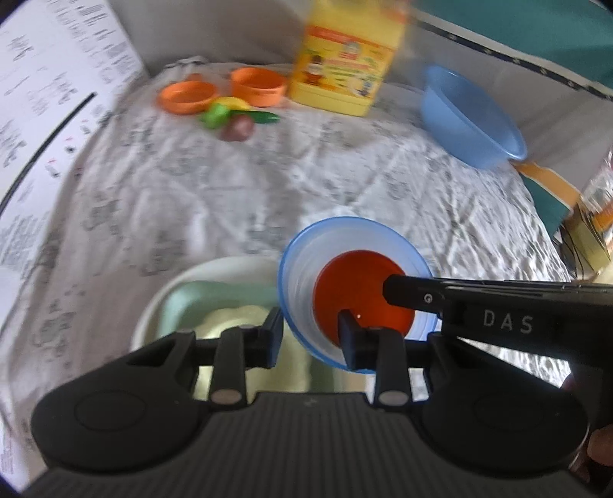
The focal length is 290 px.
[INFO] camera range to the white tray at (161, 307) (cm): 20.5
[INFO] the blue-rimmed bowl at (299, 276) camera distance (cm): 15.8
[INFO] nearest to cam (the surface at (283, 8)|the surface at (105, 357)): surface at (105, 357)
[INFO] distance between the white tray at (161, 307) and the blue-rimmed bowl at (299, 276) (cm): 12.8
[INFO] the surface at (218, 237) distance from viewpoint (cm): 27.3
[INFO] depth at the surface at (290, 294) (cm): 15.3
[INFO] camera range to the surface at (85, 123) (cm): 30.2
